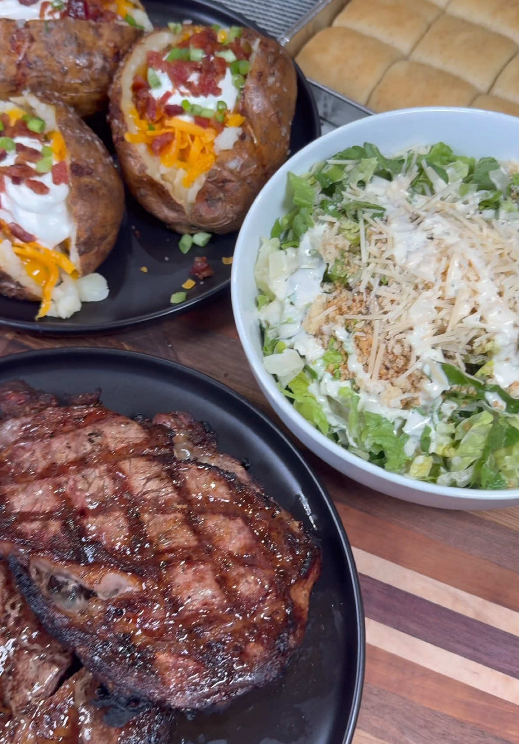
Input: what depth is the baked potato seen at (x=201, y=122) at
No need to be exact.
Output: approximately 412 millimeters
Input: Tell me the width of the baked potato seen at (x=201, y=122) in the real world. No need to be exact.
Output: approximately 91 millimeters
Input: Work out how far the dinner roll seen at (x=419, y=88) is from the camera's viewpoint. No need to be exact.
Output: approximately 487 millimeters
Input: Estimate, in the real 3D scene, the distance from the baked potato seen at (x=201, y=122) to the dinner roll seen at (x=419, y=88). No need to be exact.
Output: approximately 149 millimeters
Input: What is the true length of the dinner roll seen at (x=419, y=88), not its size in pixels? No need to be exact.
Output: approximately 58 millimeters
